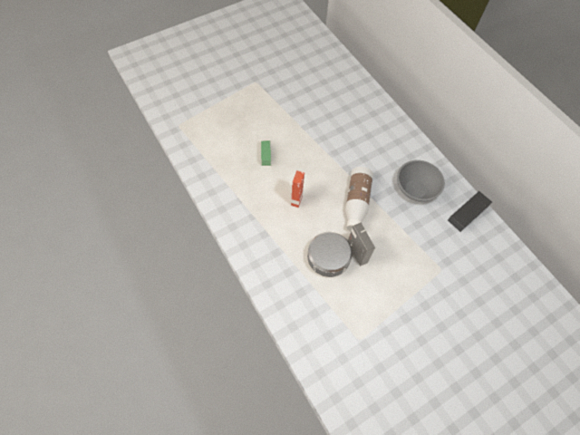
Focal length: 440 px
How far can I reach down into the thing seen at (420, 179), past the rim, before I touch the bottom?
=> 3.7 centimeters
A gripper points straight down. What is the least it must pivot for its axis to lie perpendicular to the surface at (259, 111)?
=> 0°
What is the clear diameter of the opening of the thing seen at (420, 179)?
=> 9.1 centimeters
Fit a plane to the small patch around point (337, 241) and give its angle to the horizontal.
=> 1°
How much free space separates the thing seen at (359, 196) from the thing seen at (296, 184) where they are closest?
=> 9.2 centimeters
